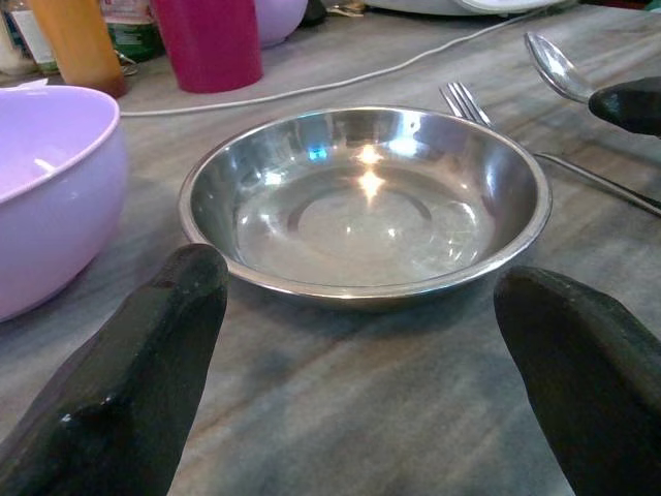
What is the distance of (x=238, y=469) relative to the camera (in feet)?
0.388

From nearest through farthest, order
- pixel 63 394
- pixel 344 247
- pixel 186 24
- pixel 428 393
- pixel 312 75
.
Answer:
1. pixel 63 394
2. pixel 428 393
3. pixel 344 247
4. pixel 186 24
5. pixel 312 75

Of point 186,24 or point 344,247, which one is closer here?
point 344,247

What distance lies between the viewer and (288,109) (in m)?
0.338

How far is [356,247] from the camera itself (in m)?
0.194

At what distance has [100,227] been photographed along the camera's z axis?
156mm

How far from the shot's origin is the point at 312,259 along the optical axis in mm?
187

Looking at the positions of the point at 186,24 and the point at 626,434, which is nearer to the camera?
the point at 626,434

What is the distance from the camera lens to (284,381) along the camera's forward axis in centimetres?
14.0

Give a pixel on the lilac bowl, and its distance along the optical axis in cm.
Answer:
(48, 185), 12.6 cm

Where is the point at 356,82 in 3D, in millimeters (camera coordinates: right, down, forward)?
(20, -152, 379)

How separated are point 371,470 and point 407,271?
0.083 meters

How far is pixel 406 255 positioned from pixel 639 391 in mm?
128

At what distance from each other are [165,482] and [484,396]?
0.321 ft

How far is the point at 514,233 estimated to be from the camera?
0.556ft

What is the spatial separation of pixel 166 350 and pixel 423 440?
8.6cm

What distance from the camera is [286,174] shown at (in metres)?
0.227

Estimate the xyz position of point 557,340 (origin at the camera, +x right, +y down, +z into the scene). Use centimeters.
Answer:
(4.2, 1.7, 7.8)
